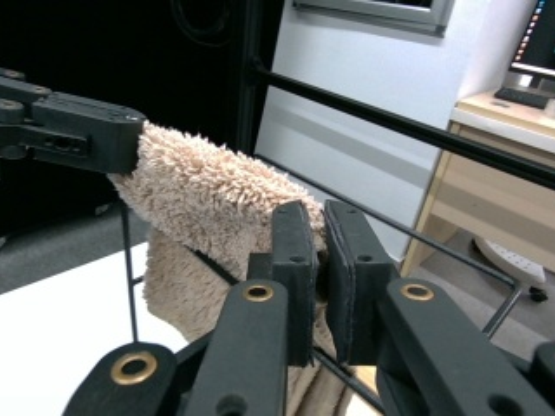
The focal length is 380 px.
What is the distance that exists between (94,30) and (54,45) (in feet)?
0.42

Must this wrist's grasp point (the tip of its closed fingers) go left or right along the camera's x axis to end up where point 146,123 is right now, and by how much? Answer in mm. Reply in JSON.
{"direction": "left", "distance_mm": 68}

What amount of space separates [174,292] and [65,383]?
0.30 metres

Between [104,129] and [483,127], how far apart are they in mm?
1237

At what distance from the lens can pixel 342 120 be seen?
4.977ft

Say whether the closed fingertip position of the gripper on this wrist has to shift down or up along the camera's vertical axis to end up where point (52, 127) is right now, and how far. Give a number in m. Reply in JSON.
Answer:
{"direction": "up", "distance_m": 0.039}

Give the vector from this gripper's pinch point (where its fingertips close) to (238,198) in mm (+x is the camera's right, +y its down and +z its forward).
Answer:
(-23, -10, 21)

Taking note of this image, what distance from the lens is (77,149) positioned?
15.1cm

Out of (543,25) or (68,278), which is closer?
(68,278)

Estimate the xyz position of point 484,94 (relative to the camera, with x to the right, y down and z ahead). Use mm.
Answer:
(727, -399, 1308)

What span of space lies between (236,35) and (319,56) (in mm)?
344

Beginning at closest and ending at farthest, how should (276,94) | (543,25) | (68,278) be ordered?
(68,278), (543,25), (276,94)

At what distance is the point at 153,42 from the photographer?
51.65 inches

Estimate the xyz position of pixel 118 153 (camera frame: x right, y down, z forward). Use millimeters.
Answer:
(-66, -23, 156)

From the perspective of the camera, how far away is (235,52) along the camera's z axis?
1.37 m

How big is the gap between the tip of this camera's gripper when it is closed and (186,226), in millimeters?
68

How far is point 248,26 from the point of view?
51.53 inches

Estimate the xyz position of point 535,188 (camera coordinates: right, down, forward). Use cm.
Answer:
(79.2, -6.1, 114.4)

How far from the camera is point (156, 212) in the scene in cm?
16.8

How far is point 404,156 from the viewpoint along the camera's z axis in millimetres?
1378

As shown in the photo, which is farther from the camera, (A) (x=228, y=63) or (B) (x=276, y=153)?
(B) (x=276, y=153)

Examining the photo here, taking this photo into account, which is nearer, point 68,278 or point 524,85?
point 68,278

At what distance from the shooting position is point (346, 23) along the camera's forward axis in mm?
1364

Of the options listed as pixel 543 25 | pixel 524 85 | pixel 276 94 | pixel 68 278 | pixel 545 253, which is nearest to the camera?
pixel 68 278

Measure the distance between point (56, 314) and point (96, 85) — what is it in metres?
1.03

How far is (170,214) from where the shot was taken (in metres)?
0.16

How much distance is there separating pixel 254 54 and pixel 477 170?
2.881ft
